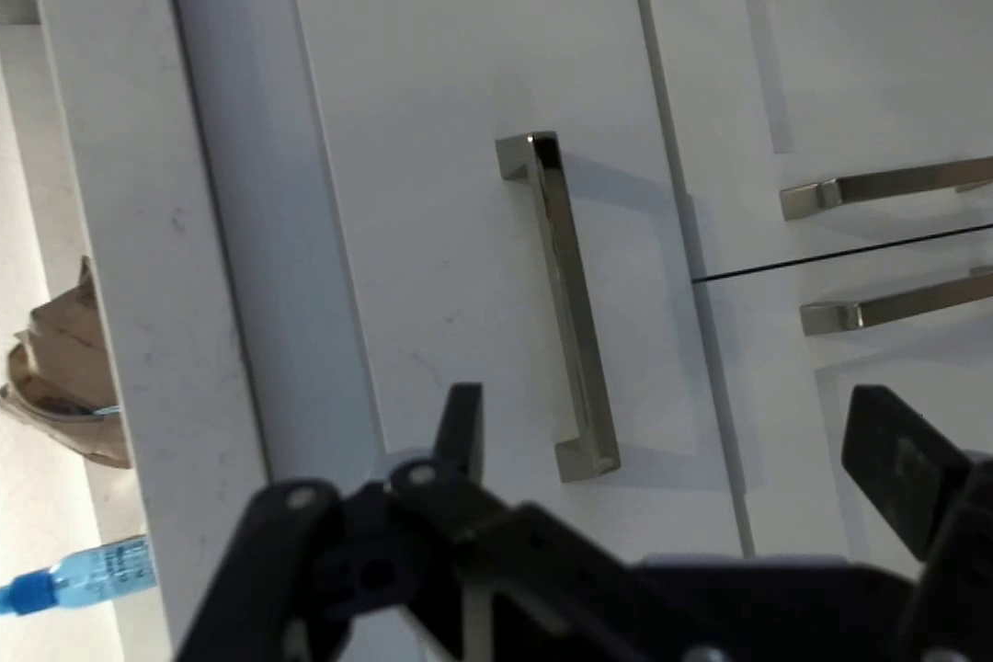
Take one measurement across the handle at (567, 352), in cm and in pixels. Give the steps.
Physical size ~ 13.9 cm
Edge pixels: (525, 133), (592, 476)
Size in pixels = sqrt((592 - 525)**2 + (476 - 133)**2) = 349 px
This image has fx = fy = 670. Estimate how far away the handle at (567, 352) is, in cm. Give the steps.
Depth = focal length * physical size / size in pixels = 670 * 13.9 / 349 = 26.7 cm
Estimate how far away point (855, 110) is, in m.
0.372
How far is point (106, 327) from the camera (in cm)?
22.0
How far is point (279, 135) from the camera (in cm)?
26.9
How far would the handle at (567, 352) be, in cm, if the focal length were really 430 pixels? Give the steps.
Depth = focal length * physical size / size in pixels = 430 * 13.9 / 349 = 17.1 cm
